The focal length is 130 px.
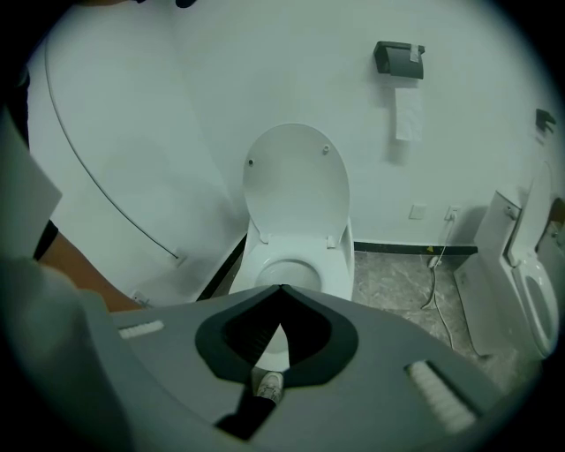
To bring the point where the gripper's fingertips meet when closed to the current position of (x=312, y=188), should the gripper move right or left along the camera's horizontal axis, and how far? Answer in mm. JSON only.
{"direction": "right", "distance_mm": 98}

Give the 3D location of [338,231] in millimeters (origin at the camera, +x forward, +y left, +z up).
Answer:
(433, -189, -30)

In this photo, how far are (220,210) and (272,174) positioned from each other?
0.699 m

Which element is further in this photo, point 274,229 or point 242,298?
point 274,229

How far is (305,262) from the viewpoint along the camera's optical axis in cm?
45.3

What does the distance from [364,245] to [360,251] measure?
5.4cm

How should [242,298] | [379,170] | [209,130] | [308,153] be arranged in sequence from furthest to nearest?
[209,130], [379,170], [308,153], [242,298]

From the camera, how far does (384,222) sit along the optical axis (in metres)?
0.685

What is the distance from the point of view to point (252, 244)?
1.816 ft

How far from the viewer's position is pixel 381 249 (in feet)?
2.628

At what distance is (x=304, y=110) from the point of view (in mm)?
493

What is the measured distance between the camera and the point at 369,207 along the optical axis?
2.207 ft

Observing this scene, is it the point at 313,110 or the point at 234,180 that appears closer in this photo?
the point at 313,110

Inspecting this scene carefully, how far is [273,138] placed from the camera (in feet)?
1.197

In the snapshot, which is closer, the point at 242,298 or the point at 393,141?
the point at 242,298

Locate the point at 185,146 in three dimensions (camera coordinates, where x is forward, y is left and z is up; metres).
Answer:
(0.670, 0.616, 0.487)

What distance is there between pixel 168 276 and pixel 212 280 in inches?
12.39

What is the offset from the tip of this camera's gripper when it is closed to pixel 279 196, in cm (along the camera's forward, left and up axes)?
(35.6, 0.5, 14.6)

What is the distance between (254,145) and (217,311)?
0.449 metres

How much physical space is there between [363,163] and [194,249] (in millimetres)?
1083

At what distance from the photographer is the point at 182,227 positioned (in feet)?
2.308

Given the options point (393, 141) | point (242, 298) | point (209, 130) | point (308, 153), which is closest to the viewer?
point (242, 298)

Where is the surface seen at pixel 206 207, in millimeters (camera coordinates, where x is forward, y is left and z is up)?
(855, 535, 104)

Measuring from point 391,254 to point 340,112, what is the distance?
0.922 metres

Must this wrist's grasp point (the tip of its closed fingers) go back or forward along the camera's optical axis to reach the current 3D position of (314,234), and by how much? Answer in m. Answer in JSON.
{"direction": "forward", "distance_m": 0.373}

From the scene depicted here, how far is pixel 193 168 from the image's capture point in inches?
29.31

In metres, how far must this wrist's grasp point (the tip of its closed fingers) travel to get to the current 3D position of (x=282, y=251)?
0.399
